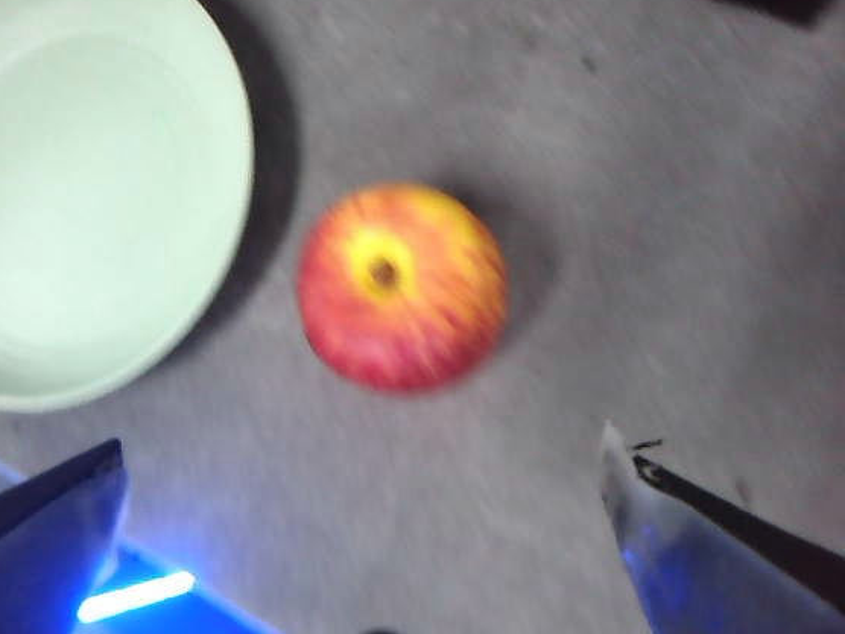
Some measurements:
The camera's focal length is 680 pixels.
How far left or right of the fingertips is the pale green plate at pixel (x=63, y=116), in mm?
About 145 mm left, I think.
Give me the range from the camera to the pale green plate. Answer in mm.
The pale green plate sits about 327 mm away.
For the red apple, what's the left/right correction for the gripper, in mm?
Around 11 mm right.
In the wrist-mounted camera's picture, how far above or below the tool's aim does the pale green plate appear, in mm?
Nudge it 48 mm up.
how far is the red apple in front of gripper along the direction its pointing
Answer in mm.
The red apple is 94 mm ahead.
